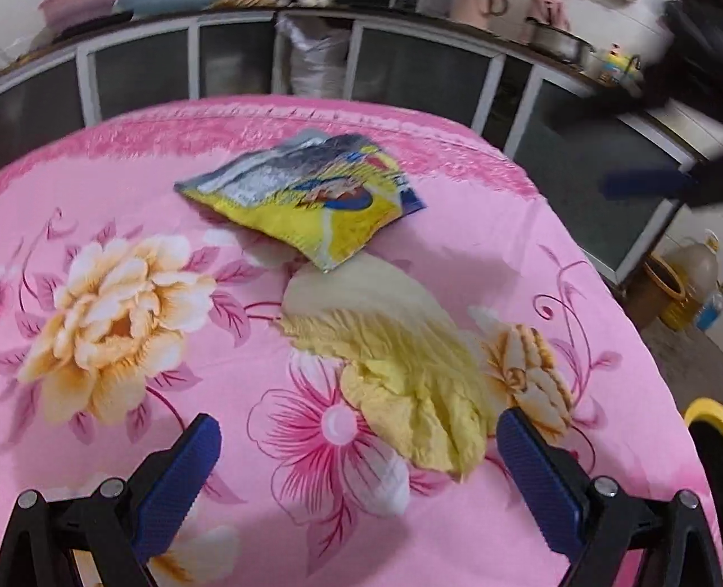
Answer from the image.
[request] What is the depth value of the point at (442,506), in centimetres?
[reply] 13.0
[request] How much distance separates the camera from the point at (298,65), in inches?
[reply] 52.4
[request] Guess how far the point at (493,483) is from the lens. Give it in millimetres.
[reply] 140
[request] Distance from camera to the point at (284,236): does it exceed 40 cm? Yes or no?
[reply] no
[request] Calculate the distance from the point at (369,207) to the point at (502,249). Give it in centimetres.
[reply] 12.9
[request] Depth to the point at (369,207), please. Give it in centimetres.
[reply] 22.5
